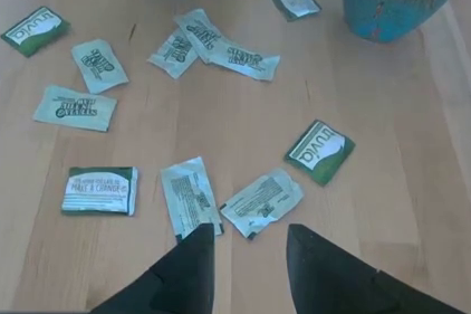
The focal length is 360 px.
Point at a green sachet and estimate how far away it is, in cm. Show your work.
Position in the image: (42, 27)
Edges: (14, 46), (58, 15)
Size in the image = sqrt((58 - 14)**2 + (46 - 15)**2) = 54 px
Actual size ~ 5.1 cm
Depth = focal length * actual size / size in the image = 360 * 5.1 / 54 = 34.0 cm
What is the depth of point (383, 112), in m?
0.320
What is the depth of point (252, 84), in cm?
32.5
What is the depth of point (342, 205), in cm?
27.7
